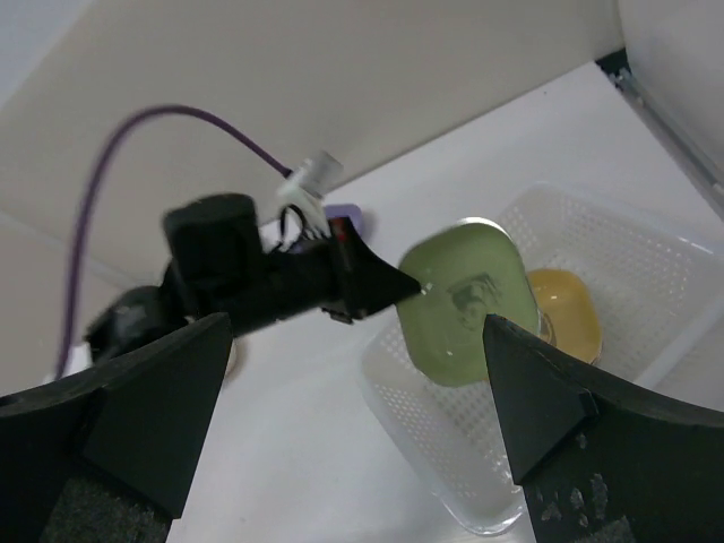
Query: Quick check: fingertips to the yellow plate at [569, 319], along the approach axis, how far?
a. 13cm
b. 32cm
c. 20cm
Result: c
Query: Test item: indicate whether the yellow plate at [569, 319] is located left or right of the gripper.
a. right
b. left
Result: a
